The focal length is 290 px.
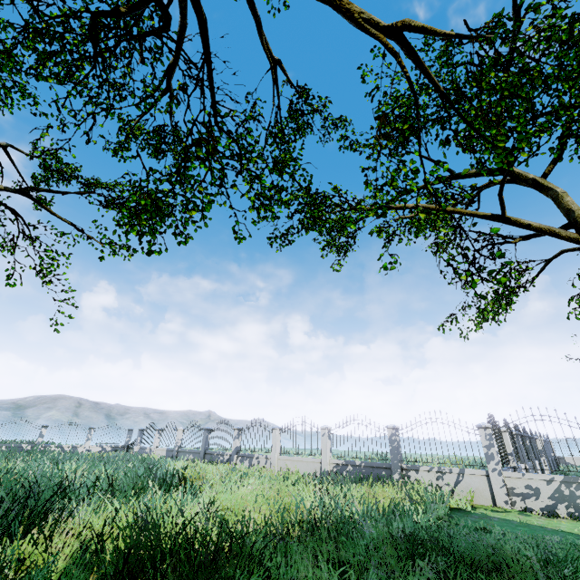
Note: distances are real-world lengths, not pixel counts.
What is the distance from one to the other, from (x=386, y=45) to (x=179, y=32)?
11666 mm

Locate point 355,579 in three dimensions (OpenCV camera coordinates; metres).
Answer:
(0.88, 3.86, 3.87)

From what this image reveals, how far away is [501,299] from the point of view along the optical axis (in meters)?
21.2

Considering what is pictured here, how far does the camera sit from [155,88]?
13.9 meters

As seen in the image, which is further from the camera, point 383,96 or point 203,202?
point 383,96

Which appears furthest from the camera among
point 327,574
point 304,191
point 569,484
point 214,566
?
point 304,191

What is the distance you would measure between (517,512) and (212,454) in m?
15.5

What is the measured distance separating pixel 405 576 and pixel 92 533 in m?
4.66

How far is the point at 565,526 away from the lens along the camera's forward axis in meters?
6.76

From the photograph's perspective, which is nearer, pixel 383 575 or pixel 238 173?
pixel 383 575

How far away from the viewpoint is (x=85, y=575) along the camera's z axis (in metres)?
3.38

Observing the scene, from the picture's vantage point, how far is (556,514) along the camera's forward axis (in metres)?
8.01

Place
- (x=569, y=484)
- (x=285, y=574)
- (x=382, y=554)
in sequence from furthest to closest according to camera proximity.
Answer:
1. (x=569, y=484)
2. (x=382, y=554)
3. (x=285, y=574)

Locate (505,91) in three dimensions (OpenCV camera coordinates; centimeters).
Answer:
(718, -660, 967)

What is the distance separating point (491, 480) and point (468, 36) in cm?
1360

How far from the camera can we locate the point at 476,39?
9.07m

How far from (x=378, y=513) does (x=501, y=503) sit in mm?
5523

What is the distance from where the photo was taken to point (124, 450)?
25.7 m

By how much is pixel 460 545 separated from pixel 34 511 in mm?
7420

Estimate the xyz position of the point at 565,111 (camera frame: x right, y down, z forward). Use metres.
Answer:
(12.94, -8.38, 13.65)

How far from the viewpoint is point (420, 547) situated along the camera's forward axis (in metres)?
4.98

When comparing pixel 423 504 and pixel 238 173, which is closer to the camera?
pixel 423 504

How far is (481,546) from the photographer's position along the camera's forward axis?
4.62 metres
